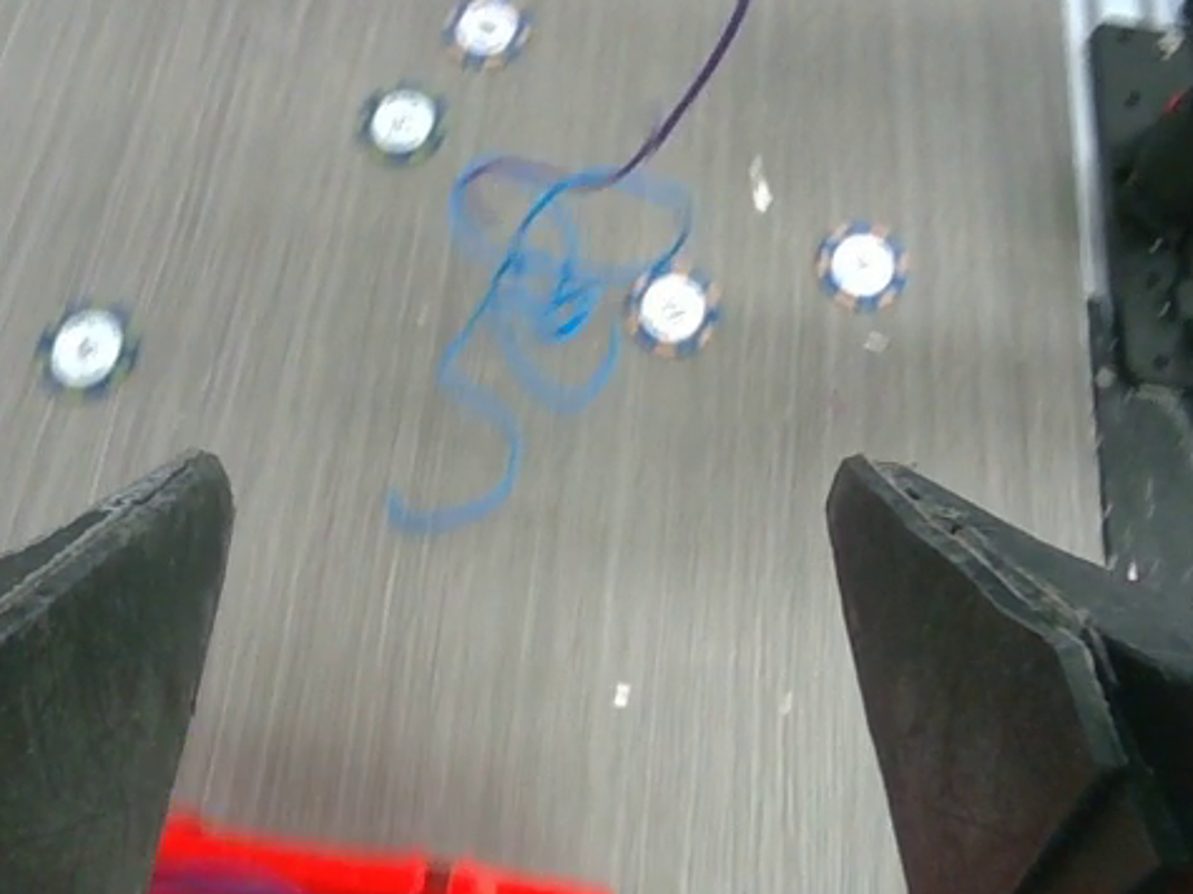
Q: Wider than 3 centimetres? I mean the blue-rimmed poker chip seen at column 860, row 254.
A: yes
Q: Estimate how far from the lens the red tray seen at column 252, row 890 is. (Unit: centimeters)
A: 30.4 centimetres
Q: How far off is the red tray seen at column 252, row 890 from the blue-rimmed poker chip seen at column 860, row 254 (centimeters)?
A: 34.7 centimetres
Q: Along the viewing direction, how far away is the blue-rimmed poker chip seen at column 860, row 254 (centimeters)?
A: 48.8 centimetres
